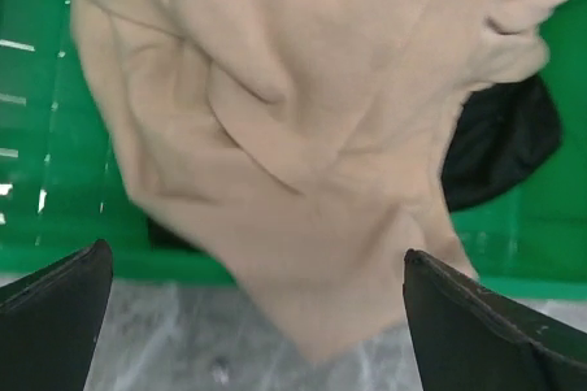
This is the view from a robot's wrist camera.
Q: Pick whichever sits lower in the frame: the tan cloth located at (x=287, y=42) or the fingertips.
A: the fingertips
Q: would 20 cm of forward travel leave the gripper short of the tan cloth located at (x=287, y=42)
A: no
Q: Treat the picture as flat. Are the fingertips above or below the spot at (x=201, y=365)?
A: above
